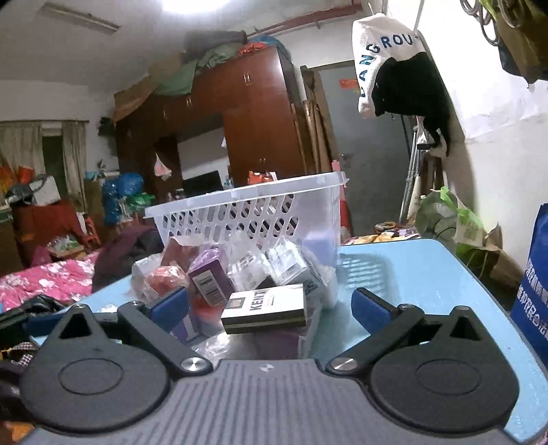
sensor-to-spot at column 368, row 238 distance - 121 cm
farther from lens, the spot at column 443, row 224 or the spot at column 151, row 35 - the spot at column 151, row 35
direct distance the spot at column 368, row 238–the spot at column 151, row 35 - 354 cm
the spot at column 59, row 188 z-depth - 264 cm
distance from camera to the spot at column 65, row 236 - 235 cm
